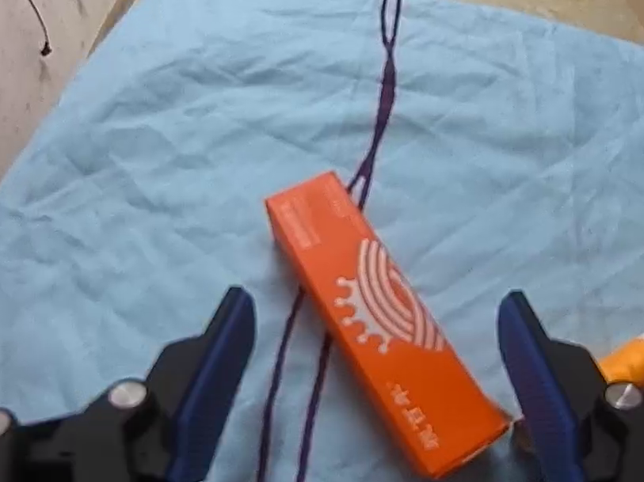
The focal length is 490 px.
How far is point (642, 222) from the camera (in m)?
0.173
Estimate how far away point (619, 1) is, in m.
1.586
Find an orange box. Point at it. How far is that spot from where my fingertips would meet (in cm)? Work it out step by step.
Where the fingertips would meet: pixel (374, 312), depth ≈ 13.1 cm
Orange box: pixel (409, 369), depth ≈ 11.8 cm
Ahead = object depth - fingertip depth = 11.8 - 13.1 = -1.3 cm
Right of the fingertips ≈ 0.9 cm
Down from the fingertips ≈ 1.2 cm
Total distance = sqrt(ahead^2 + right^2 + down^2) = sqrt((-1.3)^2 + 0.9^2 + 1.2^2) = 2.0 cm
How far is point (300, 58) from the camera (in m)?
0.206
